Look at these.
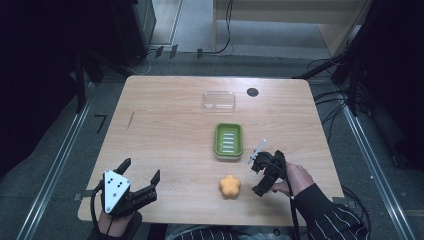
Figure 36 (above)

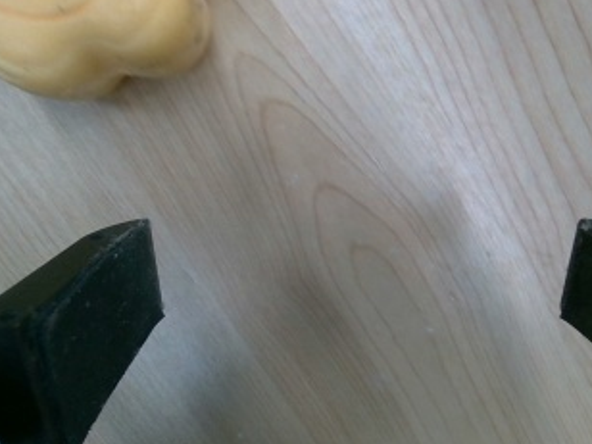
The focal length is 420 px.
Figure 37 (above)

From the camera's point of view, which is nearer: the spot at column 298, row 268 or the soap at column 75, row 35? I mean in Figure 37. The soap at column 75, row 35.
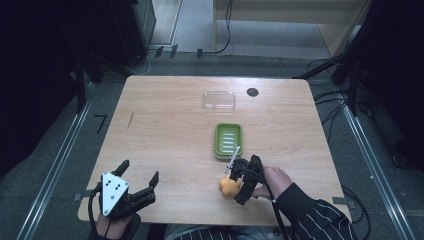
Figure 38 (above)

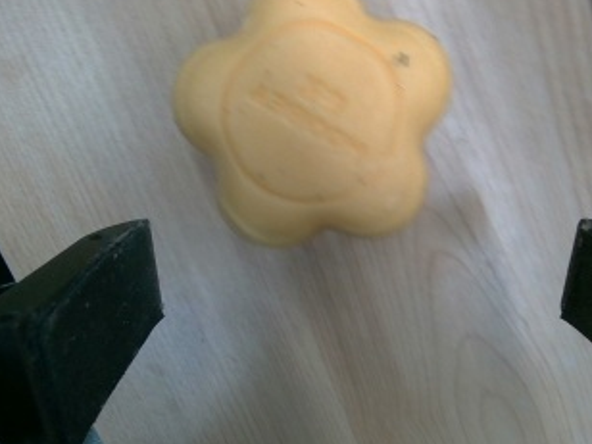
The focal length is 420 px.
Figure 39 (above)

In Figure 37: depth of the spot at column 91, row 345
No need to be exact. Approximately 70mm.
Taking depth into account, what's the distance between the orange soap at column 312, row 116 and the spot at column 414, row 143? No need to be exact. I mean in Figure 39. Approximately 23mm.
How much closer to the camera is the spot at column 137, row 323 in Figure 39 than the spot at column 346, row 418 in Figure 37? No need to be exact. 55mm.
